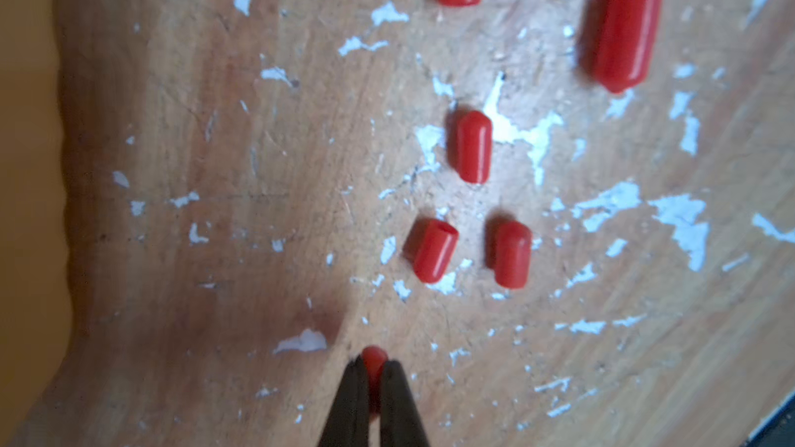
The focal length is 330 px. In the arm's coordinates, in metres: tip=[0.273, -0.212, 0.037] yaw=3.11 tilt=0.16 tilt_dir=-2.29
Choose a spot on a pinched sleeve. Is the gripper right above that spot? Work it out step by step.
Pinched sleeve: at (373, 357)
Where the gripper would land: (367, 367)
Error right in the image ≈ 0.002 m
Error up in the image ≈ 0.002 m
Image right, in the arm's axes = (cos(yaw), sin(yaw)) = (cos(3.11), sin(3.11)) = (-1.000, 0.032)
Image up, in the arm's axes = (-sin(yaw), cos(yaw)) = (-0.032, -1.000)
Move = error right · image right + error up · image up = 0.002 · (-1.000, 0.032) + 0.002 · (-0.032, -1.000) = (-0.002, -0.002) m
Target = tip + move = (0.273, -0.212) + (-0.002, -0.002) = (0.271, -0.214) m
Length of the move = √((-0.002)² + (-0.002)²) = 0.003 m
Lined up (within 0.02 m)? 0.003 < 0.02, so yes
